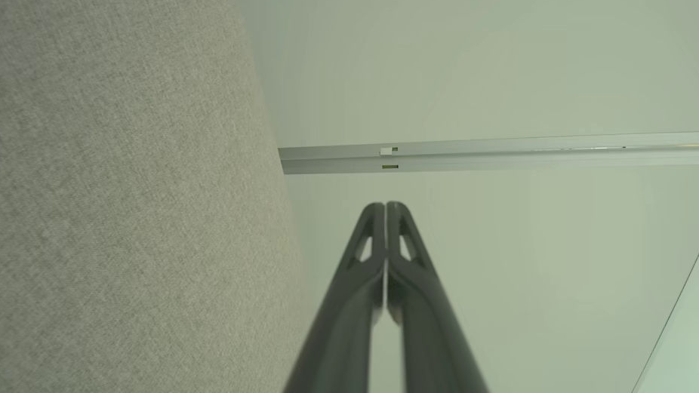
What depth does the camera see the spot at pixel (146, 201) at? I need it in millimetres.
Estimated at 205 mm.
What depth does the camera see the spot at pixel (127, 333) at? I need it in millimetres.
Estimated at 189 mm.
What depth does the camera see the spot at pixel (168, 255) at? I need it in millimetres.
Estimated at 222 mm.
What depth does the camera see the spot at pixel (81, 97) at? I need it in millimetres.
Estimated at 165 mm.
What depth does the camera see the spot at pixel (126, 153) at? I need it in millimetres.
Estimated at 191 mm.
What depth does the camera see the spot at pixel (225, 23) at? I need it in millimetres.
Estimated at 305 mm.
